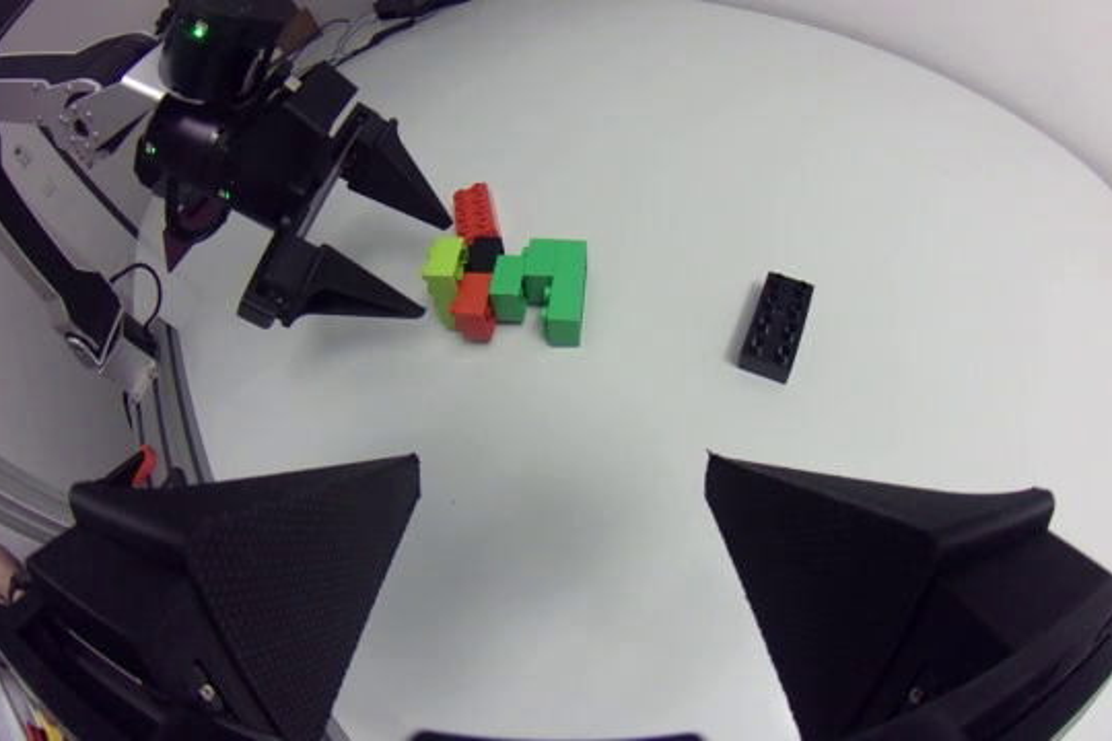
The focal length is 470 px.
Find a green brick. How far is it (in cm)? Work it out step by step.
Pixel: (507, 280)
Edge pixels: (507, 256), (507, 322)
Size in the image = 322 - 256 = 66 px
Physical size ≈ 4.3 cm
Distance from the camera = focal length * physical size / size in the image = 470 * 4.3 / 66 = 30.6 cm
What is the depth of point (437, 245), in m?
0.283
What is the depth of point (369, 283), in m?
0.233
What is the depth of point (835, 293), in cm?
27.3
